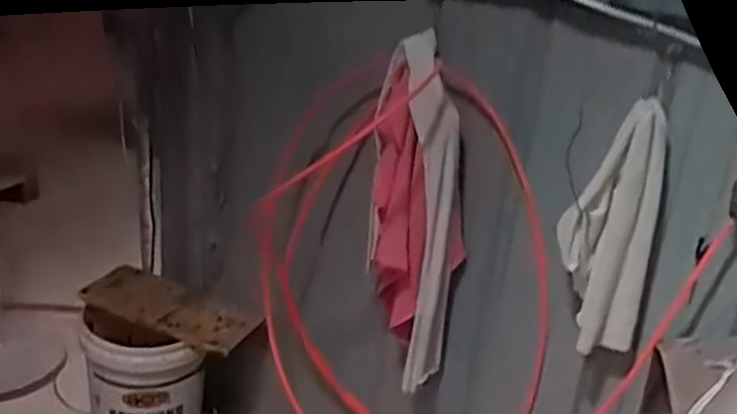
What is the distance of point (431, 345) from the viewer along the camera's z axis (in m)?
1.614

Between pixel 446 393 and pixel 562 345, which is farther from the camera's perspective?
pixel 446 393

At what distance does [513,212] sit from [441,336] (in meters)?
0.298

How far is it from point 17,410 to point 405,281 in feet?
4.038

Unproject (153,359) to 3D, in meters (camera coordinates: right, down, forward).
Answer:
(-0.466, 0.329, 1.687)

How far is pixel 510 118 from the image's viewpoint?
147.4cm

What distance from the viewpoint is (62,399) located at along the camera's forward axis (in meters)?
2.061

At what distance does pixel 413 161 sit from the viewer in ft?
4.808

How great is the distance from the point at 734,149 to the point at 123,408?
53.07 inches

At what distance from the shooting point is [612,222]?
4.238ft

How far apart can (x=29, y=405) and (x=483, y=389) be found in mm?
1227

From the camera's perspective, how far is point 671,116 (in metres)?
1.213

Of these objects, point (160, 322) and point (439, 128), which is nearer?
point (439, 128)

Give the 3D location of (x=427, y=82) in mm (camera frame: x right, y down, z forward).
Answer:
(102, -215, 1350)

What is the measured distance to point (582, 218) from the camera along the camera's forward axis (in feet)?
4.237

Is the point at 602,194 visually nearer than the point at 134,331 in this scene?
Yes

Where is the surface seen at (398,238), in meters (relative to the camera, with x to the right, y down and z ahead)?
(0.059, 0.061, 1.516)

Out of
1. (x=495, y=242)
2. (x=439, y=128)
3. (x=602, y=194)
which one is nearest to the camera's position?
(x=602, y=194)

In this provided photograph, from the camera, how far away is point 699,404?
1.193 metres

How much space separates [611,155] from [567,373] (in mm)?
468

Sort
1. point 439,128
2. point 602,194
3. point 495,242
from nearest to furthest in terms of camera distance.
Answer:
1. point 602,194
2. point 439,128
3. point 495,242

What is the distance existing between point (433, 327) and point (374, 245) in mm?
216

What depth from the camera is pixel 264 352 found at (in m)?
1.908
